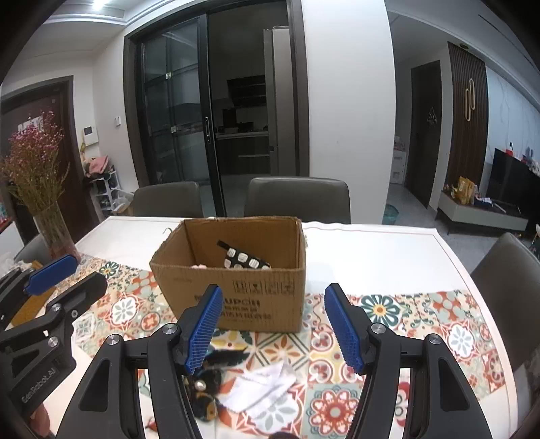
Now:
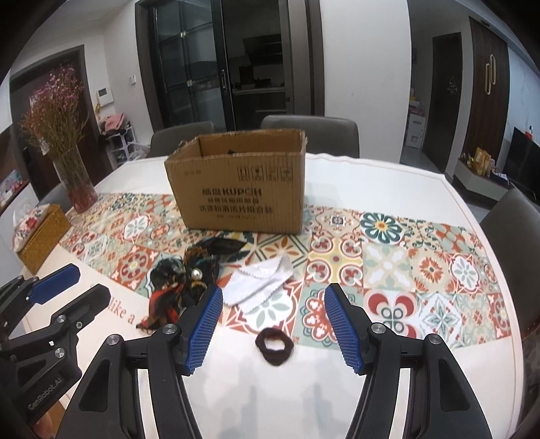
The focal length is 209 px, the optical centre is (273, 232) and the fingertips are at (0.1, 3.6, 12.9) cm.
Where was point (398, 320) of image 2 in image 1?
[398, 405]
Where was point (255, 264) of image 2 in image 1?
[257, 370]
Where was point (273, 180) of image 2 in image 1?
[273, 293]
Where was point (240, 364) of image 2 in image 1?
out of view
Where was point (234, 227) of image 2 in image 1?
[230, 327]
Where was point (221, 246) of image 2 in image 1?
[221, 357]
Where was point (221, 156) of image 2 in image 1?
[213, 269]
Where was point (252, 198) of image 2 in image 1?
[250, 307]
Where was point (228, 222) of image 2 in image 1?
[224, 323]
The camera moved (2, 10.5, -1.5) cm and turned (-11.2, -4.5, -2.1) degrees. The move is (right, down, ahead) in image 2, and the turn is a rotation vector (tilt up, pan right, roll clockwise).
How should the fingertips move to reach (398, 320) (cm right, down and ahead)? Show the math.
In image 1: (398, 405)
Lens distortion: too large to triangulate
Depth by eye ≈ 23.4 cm
Right of the camera ≈ 17.5 cm
Down from the camera ≈ 12.2 cm
Offset = (right, down, depth) − fingertips = (17.5, 12.2, 23.4) − (0.1, 3.6, 12.9) = (17.4, 8.6, 10.5) cm
Is that point where the fingertips would close? no
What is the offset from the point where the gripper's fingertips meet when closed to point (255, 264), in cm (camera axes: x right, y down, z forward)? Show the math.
In image 1: (257, 370)
Lens distortion: too large to triangulate
Depth by eye ≈ 32.0 cm
Right of the camera = (x − centre x) × depth ÷ focal length = (255 − 273) × 32.0 ÷ 209 = -2.8 cm
Down from the camera = (y − centre y) × depth ÷ focal length = (264 − 232) × 32.0 ÷ 209 = 4.9 cm
Offset = (right, down, depth) − fingertips = (-2.8, 4.9, 32.0) − (0.1, 3.6, 12.9) = (-2.9, 1.3, 19.1) cm
Is that point where the fingertips would close? no
